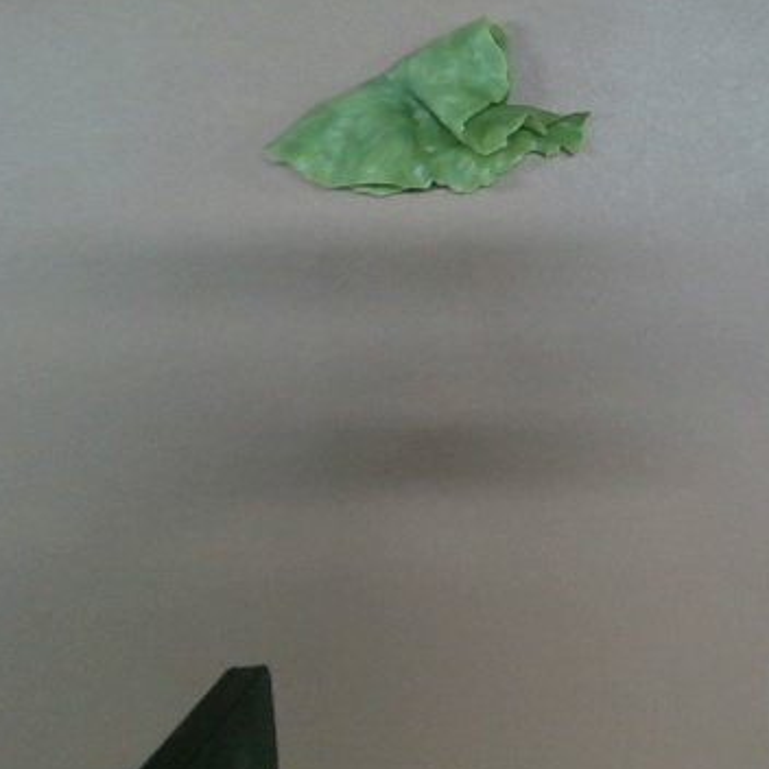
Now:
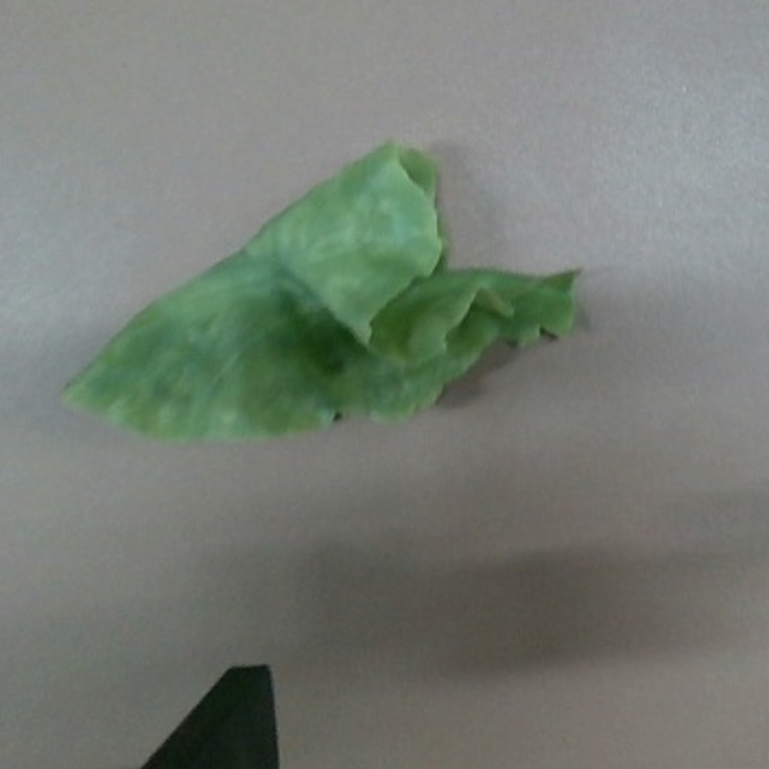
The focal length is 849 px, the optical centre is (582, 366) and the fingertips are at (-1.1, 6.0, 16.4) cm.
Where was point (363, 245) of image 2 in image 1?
[461, 78]
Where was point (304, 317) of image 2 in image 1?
[417, 120]
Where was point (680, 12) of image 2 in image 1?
out of view
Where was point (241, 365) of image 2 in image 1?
[380, 143]
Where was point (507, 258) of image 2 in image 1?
[544, 102]
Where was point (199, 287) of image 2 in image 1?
[354, 94]
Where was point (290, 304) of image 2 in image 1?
[409, 111]
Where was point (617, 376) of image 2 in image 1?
[605, 187]
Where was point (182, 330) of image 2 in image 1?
[342, 119]
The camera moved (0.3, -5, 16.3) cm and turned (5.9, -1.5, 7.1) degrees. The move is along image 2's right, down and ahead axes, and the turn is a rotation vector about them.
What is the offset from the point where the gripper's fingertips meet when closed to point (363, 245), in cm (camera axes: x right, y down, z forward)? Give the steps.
Match in image 1: (461, 78)
Lens distortion: small
Corrected for the turn = (461, 78) rotated by (-5.9, 1.5, -7.1) degrees = (458, 188)
Parallax in x = 458 - 363 = 95 px
Pixels from centre = 458 - 582 = -124 px
Depth = (focal length * move right - pixels from centre * move ahead) / parallax = (849 * 0.3 - (-124) * 16.3) / 95 = (254.7 - (-2021.2)) / 95 = 2275.9 / 95 = 24.0 cm
Right of the camera = (x - centre x) * depth / focal length = (363 - 582) * 24.0 / 849 = -6.2 cm
Down from the camera = (y - centre y) * depth / focal length = (245 - 366) * 24.0 / 849 = -3.4 cm
Offset = (right, down, depth) - fingertips = (-6.2, -3.4, 24.0) - (-1.1, 6.0, 16.4) = (-5.1, -9.4, 7.6) cm
If I closed now, would that point be between the fingertips? no
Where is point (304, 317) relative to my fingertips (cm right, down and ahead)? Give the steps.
Match in image 1: (417, 120)
Lens distortion: small
Corrected for the turn = (417, 120) rotated by (-5.9, 1.5, -7.1) degrees = (420, 233)
Parallax in x = 420 - 304 = 116 px
Pixels from centre = 420 - 582 = -162 px
Depth = (focal length * move right - pixels from centre * move ahead) / parallax = (849 * 0.3 - (-162) * 16.3) / 116 = (254.7 - (-2640.6)) / 116 = 2895.3 / 116 = 25.0 cm
Right of the camera = (x - centre x) * depth / focal length = (304 - 582) * 25.0 / 849 = -8.2 cm
Down from the camera = (y - centre y) * depth / focal length = (317 - 366) * 25.0 / 849 = -1.4 cm
Offset = (right, down, depth) - fingertips = (-8.2, -1.4, 25.0) - (-1.1, 6.0, 16.4) = (-7.1, -7.4, 8.6) cm
If I closed now, would that point be between the fingertips? no
